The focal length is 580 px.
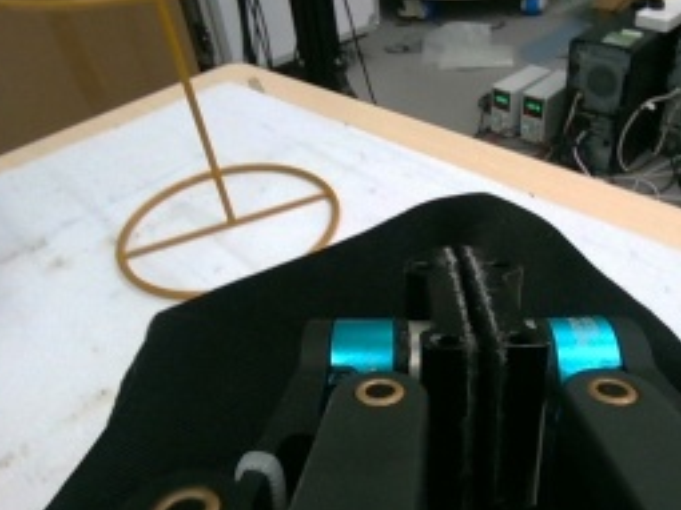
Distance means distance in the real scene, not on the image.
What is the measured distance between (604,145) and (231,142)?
1.256 m

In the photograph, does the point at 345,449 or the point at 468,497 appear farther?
the point at 468,497

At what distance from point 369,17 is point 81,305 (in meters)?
2.269

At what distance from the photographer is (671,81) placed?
1.455 m

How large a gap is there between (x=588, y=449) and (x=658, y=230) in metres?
0.365

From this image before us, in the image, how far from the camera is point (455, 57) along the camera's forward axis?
2325 millimetres

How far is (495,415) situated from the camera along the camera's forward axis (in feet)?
0.265

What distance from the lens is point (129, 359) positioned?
1.116ft

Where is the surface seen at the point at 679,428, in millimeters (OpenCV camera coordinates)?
(37, 19, 60)

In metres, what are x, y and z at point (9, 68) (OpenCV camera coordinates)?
(-0.936, -0.532, 1.757)

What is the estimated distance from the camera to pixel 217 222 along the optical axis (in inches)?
17.19

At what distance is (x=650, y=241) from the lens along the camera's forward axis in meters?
0.352

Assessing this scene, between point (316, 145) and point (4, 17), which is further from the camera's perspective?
point (4, 17)

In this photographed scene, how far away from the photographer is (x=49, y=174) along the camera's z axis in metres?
0.536

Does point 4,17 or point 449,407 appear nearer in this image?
point 449,407

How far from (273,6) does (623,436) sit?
7.167ft

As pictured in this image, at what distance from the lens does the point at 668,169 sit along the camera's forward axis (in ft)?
4.876
